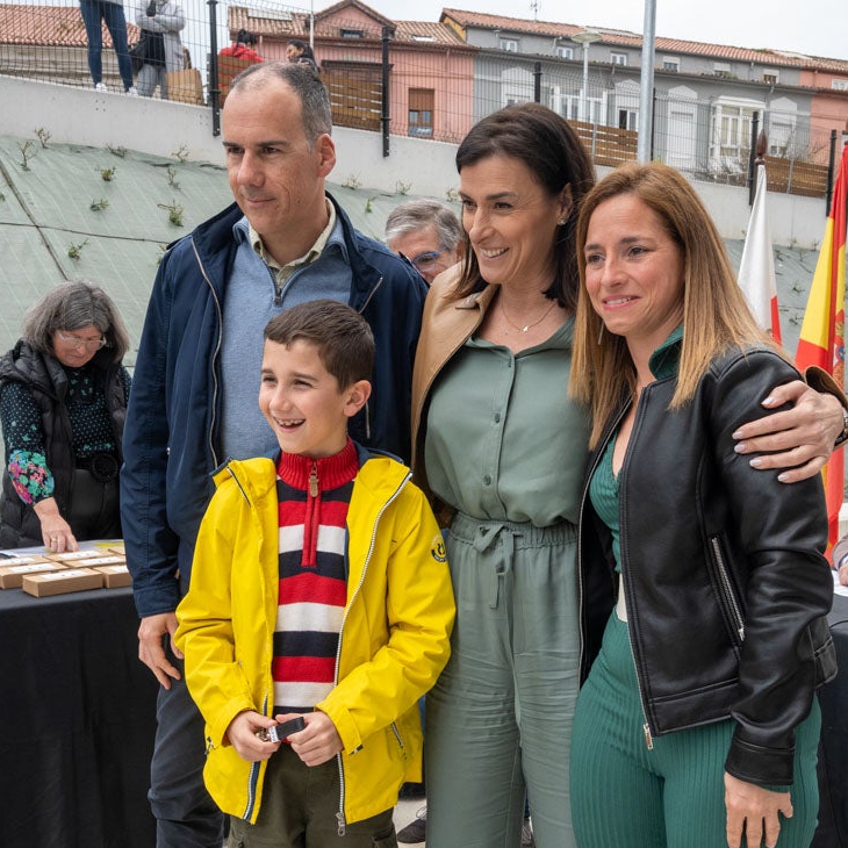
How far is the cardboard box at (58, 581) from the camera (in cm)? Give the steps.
Endpoints: (22, 587), (103, 578)
Actual size ≈ 22.1 cm
Apparent size = √((103 - 22)² + (587 - 578)²) = 81 px
Focal length ≈ 1010 px
Depth = focal length × actual size / apparent size = 1010 × 22.1 / 81 = 275.6 cm
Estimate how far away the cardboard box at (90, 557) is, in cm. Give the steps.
Endpoints: (51, 559), (124, 553)
Actual size ≈ 21.4 cm
Apparent size = √((124 - 51)² + (559 - 553)²) = 73 px
Depth = focal length × actual size / apparent size = 1010 × 21.4 / 73 = 296.1 cm
